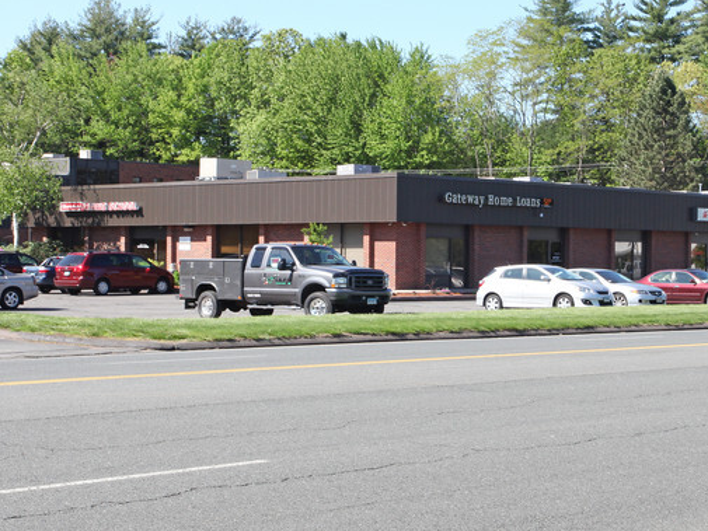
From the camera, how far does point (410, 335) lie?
23334mm

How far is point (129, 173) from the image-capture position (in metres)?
76.0

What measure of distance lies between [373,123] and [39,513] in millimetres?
66883

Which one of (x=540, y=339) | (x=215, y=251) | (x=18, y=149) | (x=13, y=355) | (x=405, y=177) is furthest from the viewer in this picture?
(x=18, y=149)

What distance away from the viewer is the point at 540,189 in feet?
161

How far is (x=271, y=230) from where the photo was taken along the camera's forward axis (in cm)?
5090

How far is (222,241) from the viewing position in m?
53.2

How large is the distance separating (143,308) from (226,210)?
15.6m

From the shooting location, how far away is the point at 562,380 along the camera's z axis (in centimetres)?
1527

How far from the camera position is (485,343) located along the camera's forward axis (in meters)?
22.1

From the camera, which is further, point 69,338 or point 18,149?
point 18,149

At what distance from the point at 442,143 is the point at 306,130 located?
9.17 metres

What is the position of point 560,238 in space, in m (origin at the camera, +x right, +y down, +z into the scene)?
(9.21, -1.19, 50.97)

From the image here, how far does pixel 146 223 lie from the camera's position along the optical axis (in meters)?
55.7

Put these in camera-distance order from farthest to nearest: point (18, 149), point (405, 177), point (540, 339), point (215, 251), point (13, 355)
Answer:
point (18, 149)
point (215, 251)
point (405, 177)
point (540, 339)
point (13, 355)

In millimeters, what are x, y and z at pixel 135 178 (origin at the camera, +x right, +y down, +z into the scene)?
(-14124, -5659, 76419)

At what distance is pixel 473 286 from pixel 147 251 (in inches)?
690

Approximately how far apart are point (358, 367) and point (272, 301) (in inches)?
519

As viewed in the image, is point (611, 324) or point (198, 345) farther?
point (611, 324)

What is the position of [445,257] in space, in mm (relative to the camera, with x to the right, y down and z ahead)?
(3751, -346, 47295)

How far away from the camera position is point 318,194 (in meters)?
48.0

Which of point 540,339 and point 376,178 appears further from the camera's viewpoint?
point 376,178

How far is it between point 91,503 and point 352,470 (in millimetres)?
2045
